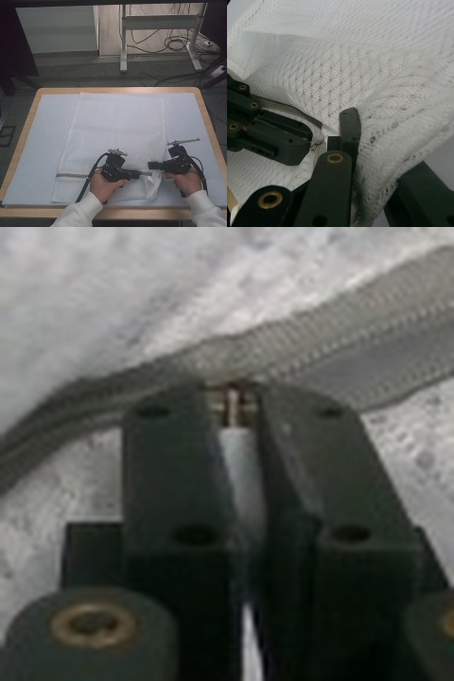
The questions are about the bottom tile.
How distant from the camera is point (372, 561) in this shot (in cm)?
8.1

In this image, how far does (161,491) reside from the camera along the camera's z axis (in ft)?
0.298

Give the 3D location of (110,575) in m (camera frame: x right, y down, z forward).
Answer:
(-0.010, 0.011, 0.090)

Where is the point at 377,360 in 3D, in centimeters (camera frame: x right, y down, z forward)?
(1.8, -1.1, 12.4)

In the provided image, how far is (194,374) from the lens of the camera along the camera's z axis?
120 millimetres

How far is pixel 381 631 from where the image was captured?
8.2 cm

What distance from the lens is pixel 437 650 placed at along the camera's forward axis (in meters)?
0.072

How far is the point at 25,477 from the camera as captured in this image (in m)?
0.104

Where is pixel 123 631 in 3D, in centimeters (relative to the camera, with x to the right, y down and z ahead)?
(-0.8, 1.3, 7.5)

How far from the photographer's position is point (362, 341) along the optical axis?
0.124m

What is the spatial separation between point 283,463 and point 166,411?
2.0 cm

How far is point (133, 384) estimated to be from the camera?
11.8 cm

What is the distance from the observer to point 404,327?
0.419ft

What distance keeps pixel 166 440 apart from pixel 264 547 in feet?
0.048
